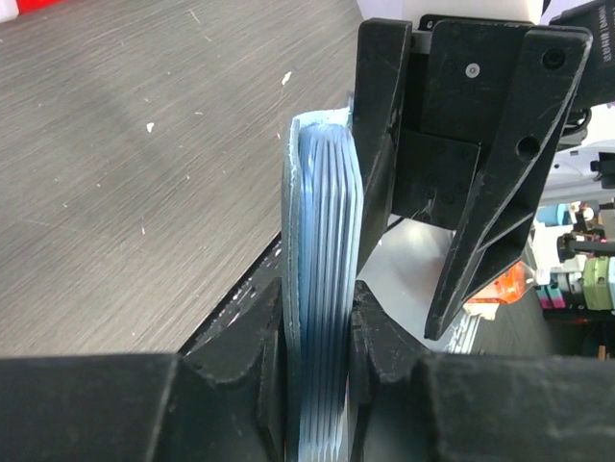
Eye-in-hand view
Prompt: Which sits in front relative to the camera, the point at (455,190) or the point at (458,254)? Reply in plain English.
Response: That would be the point at (458,254).

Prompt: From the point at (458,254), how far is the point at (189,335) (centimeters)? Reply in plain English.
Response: My estimate is 34.6 cm.

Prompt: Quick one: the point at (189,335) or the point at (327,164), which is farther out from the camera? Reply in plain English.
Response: The point at (189,335) sits farther back.

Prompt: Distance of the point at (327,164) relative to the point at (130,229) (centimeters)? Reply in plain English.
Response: 35.2 cm

